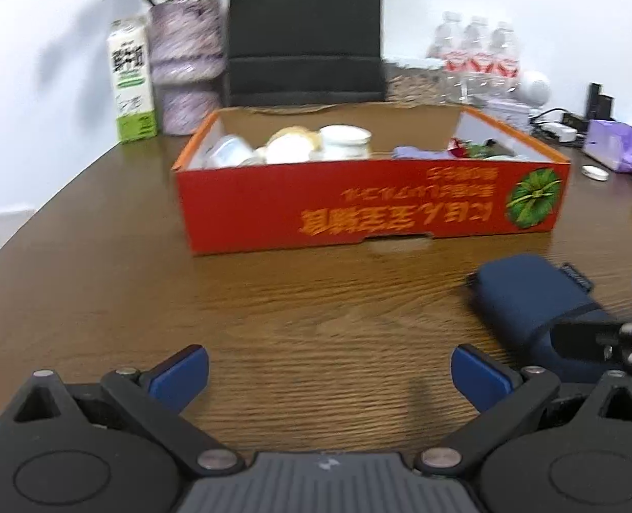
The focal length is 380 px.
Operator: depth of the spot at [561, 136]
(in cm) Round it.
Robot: 62 cm
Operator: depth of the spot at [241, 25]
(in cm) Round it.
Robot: 54 cm
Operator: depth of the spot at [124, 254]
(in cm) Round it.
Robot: 30 cm
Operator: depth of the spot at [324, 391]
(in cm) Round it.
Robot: 18 cm
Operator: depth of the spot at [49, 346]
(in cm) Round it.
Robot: 20 cm
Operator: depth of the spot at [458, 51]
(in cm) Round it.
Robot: 62 cm
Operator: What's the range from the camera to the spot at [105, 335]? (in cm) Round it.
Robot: 22 cm
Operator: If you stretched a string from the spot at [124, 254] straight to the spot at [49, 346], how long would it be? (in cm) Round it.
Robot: 11 cm
